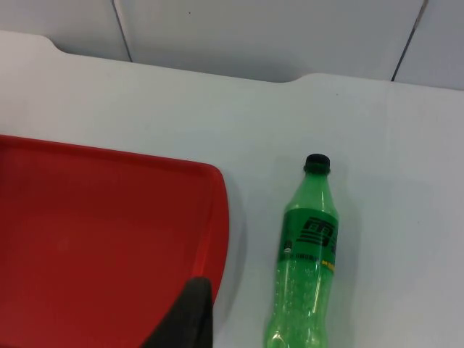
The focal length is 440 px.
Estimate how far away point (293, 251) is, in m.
0.458
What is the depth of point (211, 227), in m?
0.521
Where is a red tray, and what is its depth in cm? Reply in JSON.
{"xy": [106, 230], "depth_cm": 53.2}
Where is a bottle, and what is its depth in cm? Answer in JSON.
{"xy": [308, 239], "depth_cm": 45.9}
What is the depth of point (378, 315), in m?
0.477
